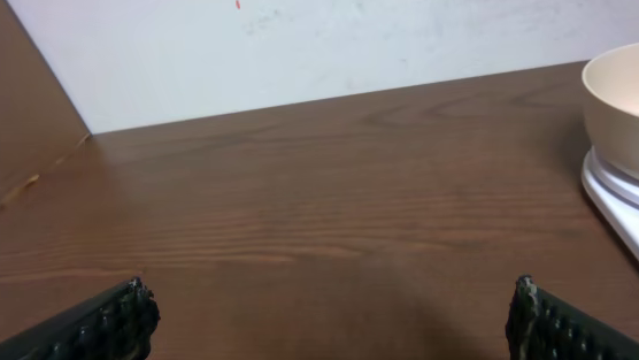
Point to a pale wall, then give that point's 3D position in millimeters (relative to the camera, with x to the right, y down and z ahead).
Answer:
(308, 24), at (-16, -227, 542)

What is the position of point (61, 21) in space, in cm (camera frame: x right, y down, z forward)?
(-38.9, -23.9, 57.0)

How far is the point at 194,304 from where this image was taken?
30.8 cm

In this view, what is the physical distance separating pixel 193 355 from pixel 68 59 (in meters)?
0.557

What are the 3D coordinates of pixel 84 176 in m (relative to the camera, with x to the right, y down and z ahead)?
(-0.340, -0.005, 0.551)

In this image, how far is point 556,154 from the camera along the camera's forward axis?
0.364 m

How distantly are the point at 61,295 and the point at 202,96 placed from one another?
0.367 meters

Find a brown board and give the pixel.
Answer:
(12, 116)

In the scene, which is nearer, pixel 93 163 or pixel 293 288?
pixel 293 288

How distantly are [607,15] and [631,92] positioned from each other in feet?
0.892

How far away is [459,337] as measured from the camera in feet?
0.775

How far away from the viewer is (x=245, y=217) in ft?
1.274

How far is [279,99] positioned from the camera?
2.009 feet

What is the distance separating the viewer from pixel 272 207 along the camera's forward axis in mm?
393

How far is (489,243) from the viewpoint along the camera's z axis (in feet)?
0.960

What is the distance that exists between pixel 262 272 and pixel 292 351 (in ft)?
0.267

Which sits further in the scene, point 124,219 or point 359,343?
point 124,219

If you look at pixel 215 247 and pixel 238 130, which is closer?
pixel 215 247

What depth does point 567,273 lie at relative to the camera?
256 millimetres
